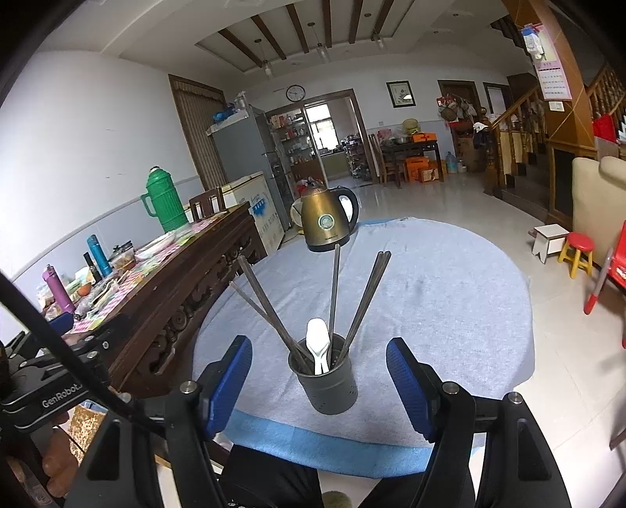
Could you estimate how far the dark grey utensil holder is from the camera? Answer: 28 cm
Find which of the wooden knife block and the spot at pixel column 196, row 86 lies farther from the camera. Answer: not in frame
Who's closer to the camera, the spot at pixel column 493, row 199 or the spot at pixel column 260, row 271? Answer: the spot at pixel column 260, row 271
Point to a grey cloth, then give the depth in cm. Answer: column 449, row 292, 46 cm
